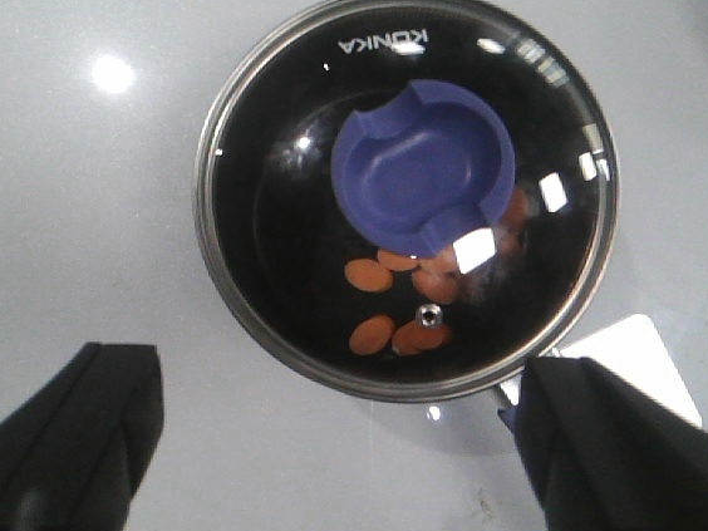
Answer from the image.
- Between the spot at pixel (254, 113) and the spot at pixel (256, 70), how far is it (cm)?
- 1.8 centimetres
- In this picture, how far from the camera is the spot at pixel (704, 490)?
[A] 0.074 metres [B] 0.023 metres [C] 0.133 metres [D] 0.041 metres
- [A]
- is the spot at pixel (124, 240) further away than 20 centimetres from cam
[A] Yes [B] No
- [A]
